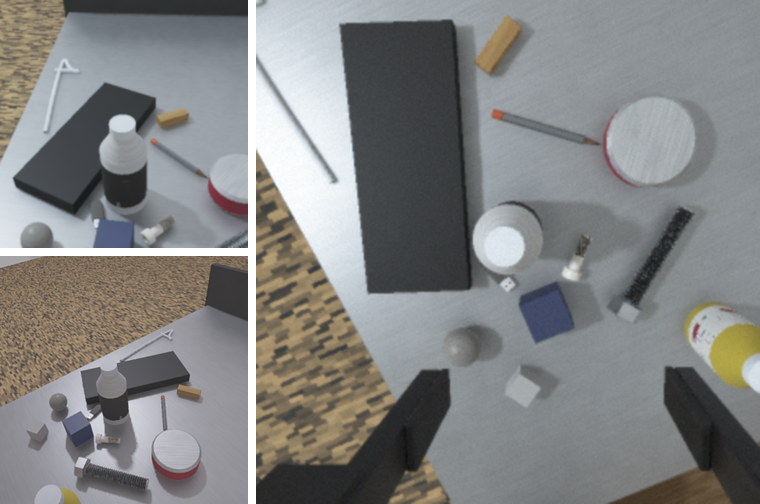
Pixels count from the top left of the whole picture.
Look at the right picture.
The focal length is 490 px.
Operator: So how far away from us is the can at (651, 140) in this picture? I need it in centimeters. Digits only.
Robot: 44.7
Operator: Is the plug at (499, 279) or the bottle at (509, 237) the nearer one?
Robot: bottle
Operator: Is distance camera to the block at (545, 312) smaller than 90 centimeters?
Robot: Yes.
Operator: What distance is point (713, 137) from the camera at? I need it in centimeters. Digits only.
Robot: 47.7
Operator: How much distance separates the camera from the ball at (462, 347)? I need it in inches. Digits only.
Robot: 19.0
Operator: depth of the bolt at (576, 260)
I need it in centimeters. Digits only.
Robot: 48.8
